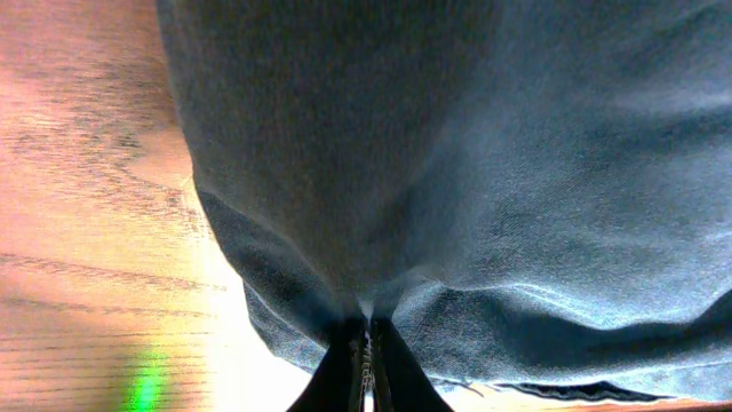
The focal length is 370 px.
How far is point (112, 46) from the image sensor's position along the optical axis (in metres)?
0.066

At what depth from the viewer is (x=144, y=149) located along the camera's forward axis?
0.259ft

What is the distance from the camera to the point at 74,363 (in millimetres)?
118

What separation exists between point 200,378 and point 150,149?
9.3cm

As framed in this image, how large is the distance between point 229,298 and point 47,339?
0.182 feet

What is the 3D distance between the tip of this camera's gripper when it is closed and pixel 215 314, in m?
0.050

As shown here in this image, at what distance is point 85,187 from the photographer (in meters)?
0.082

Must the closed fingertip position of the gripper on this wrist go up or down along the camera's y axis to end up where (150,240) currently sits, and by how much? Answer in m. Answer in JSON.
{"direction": "up", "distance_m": 0.025}

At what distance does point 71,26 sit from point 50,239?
5.3 centimetres

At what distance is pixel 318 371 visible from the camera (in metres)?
0.067

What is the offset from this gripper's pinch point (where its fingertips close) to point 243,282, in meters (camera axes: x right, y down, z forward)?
(-0.035, -0.012, 0.010)

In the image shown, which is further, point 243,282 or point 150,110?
point 243,282

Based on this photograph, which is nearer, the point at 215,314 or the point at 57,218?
the point at 57,218

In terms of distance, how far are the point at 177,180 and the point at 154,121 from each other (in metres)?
0.014

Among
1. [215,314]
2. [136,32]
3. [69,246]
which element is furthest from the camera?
[215,314]

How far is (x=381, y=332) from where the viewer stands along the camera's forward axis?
0.279 feet

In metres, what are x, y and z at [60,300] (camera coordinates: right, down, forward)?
(-0.085, 0.026, 0.101)

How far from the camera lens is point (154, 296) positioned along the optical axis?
0.106 meters

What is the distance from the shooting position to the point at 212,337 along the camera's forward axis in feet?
0.394

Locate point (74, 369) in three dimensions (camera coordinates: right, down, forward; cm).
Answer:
(-9.5, 5.3, 11.9)

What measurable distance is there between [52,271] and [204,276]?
3.7cm

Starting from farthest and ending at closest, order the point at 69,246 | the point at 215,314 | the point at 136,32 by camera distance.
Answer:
the point at 215,314, the point at 69,246, the point at 136,32

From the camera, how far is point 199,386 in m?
0.136

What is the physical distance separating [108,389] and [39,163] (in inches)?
3.63

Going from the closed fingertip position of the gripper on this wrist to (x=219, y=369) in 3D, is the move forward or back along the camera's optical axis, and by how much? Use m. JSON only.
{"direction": "forward", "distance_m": 0.036}

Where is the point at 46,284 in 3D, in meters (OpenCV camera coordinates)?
(-0.085, 0.021, 0.097)
